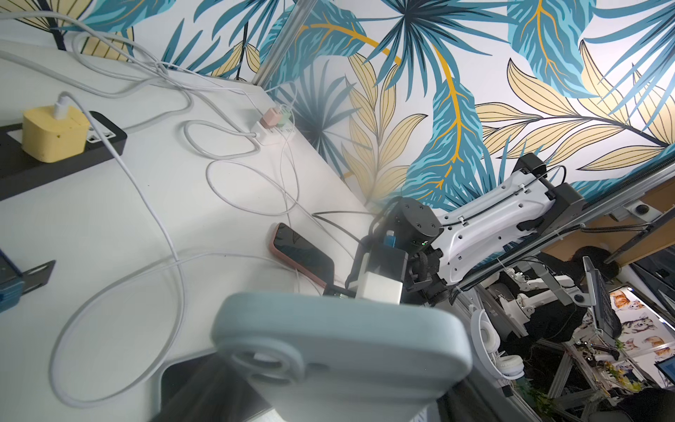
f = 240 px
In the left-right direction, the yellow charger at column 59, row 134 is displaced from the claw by 27.0 centimeters to the left.
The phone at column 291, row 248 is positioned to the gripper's left.
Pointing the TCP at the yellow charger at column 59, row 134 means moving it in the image up.
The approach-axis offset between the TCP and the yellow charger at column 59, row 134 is 17.5 centimeters.
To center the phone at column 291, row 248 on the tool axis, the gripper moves 8.5 centimeters to the left and 17.7 centimeters down.
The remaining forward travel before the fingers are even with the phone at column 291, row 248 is 30.9 centimeters.
